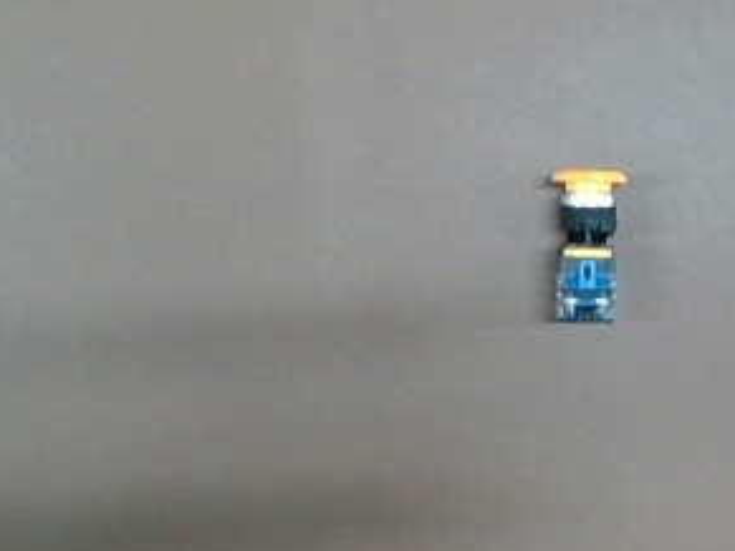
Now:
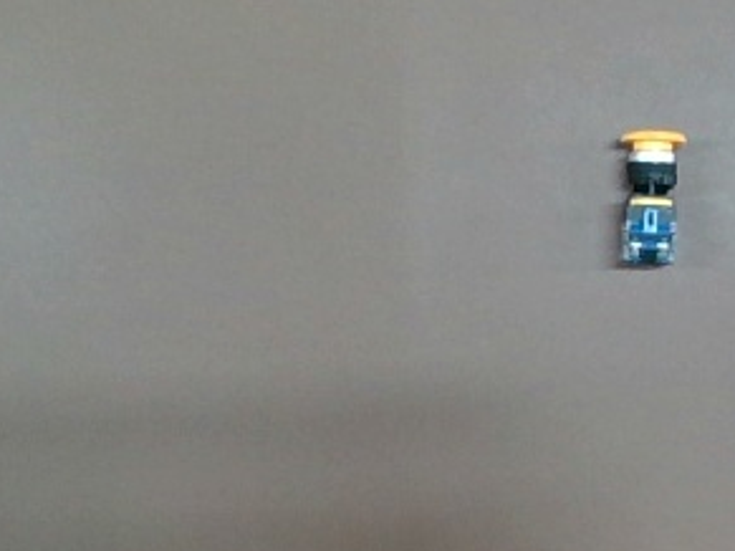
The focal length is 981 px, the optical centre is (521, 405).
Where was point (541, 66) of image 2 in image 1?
[459, 92]
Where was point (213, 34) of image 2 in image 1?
[72, 55]
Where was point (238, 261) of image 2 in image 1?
[115, 320]
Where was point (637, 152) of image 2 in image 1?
[571, 194]
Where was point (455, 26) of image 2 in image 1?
[358, 45]
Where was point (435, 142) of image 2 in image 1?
[339, 180]
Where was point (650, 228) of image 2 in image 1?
[587, 283]
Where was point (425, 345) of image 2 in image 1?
[335, 411]
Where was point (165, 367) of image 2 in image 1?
[36, 441]
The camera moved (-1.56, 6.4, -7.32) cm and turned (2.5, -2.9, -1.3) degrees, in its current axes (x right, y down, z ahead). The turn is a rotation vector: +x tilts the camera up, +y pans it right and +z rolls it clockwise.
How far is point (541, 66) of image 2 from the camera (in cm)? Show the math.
Match in image 1: (459, 92)
Lens distortion: small
Without the rotation = (459, 92) rotated by (-2.5, 2.9, 1.3) degrees = (516, 138)
Shift in y = 138 - 66 = 72 px
Pixels from centre = 138 - 405 = -267 px
Depth = (focal length · move down - pixels from centre · move ahead) / shift = (981 · 6.4 - (-267) · (-7.32)) / 72 = (6278.4 - 1954.44) / 72 = 4323.96 / 72 = 60.1 cm
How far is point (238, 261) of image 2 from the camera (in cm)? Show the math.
Match in image 1: (115, 320)
Lens distortion: small
Without the rotation = (115, 320) rotated by (-2.5, 2.9, 1.3) degrees = (175, 356)
Shift in y = 356 - 261 = 95 px
Pixels from centre = 356 - 405 = -49 px
Depth = (focal length · move down - pixels from centre · move ahead) / shift = (981 · 6.4 - (-49) · (-7.32)) / 95 = (6278.4 - 358.68) / 95 = 5919.72 / 95 = 62.3 cm
